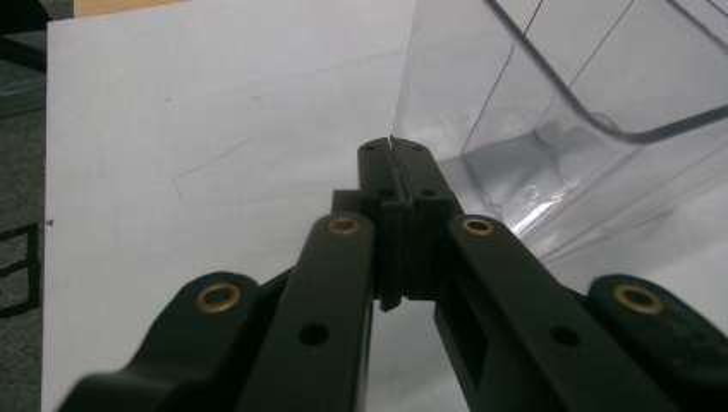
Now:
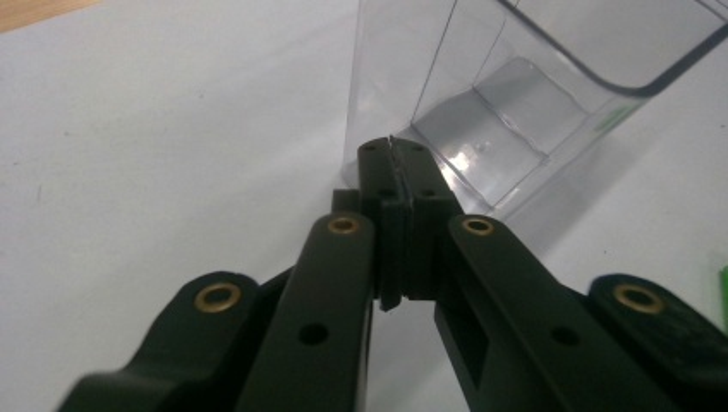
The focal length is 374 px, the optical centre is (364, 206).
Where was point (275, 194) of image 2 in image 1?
[662, 85]
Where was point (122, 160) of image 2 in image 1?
[550, 41]
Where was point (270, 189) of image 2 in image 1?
[657, 81]
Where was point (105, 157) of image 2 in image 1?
[538, 36]
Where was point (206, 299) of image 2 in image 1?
on the gripper
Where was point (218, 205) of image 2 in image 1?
[622, 81]
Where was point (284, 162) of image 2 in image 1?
[664, 67]
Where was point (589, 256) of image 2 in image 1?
out of view
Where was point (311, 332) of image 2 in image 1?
on the gripper
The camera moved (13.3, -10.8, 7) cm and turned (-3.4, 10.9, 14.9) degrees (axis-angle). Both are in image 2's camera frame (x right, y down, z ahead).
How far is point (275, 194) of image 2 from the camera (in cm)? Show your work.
In image 1: (662, 85)
Lens distortion: small
With the camera's turn undone = (662, 85) rotated by (3.4, -10.9, -14.9) degrees = (528, 17)
Disparity in x = 528 − 275 = 253 px
Pixels from centre = 528 − 364 = 164 px
Depth = (focal length × move right − pixels from centre × move ahead) / disparity = (374 × 13.3 − 164 × 7) / 253 = (4974.2 − 1148) / 253 = 3826.2 / 253 = 15.1 cm
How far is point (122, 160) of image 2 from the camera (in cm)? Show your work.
In image 1: (550, 41)
Lens distortion: small
With the camera's turn undone = (550, 41) rotated by (3.4, -10.9, -14.9) degrees = (424, -7)
Disparity in x = 424 − 122 = 302 px
Pixels from centre = 424 − 364 = 60 px
Depth = (focal length × move right − pixels from centre × move ahead) / disparity = (374 × 13.3 − 60 × 7) / 302 = (4974.2 − 420) / 302 = 4554.2 / 302 = 15.1 cm
